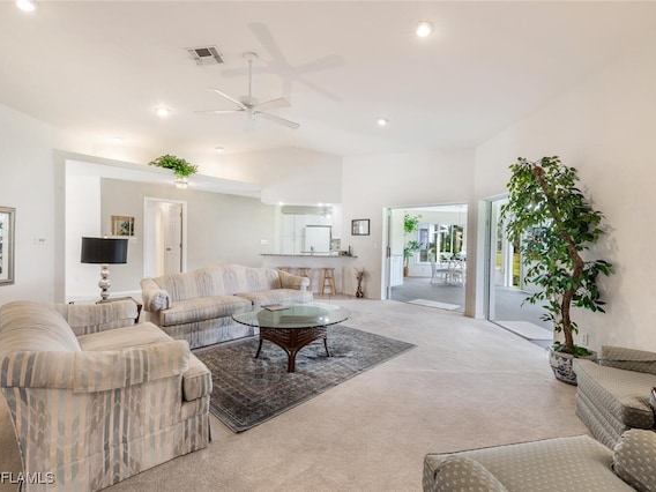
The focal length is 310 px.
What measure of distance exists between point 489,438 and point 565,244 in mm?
1887

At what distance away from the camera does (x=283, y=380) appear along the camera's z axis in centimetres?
294

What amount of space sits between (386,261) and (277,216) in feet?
12.4

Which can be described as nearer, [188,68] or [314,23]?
[314,23]

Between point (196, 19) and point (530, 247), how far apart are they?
146 inches

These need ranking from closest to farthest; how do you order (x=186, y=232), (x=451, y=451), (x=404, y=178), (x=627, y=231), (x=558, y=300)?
(x=451, y=451) < (x=627, y=231) < (x=558, y=300) < (x=404, y=178) < (x=186, y=232)

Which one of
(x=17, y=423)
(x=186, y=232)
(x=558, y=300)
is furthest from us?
(x=186, y=232)

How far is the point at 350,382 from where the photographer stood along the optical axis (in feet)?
9.55

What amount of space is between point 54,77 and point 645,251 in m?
6.29

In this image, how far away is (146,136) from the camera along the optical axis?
628 centimetres

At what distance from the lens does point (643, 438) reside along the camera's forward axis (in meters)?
1.15

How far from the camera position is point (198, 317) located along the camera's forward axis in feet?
12.8

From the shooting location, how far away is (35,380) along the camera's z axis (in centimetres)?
151

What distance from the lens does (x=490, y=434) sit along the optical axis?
211cm

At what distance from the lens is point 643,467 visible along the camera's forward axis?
1.09 m

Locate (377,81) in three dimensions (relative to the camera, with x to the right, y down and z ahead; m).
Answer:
(0.56, -1.85, 3.51)

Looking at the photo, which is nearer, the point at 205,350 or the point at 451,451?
the point at 451,451

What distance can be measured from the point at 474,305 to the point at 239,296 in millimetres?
3875

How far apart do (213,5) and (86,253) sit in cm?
302

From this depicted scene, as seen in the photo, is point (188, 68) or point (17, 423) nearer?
point (17, 423)

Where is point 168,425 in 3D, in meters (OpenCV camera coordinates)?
(-0.94, 1.07, 1.93)

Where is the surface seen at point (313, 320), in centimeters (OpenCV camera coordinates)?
(-14, 80, 339)

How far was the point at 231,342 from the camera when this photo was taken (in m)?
4.09
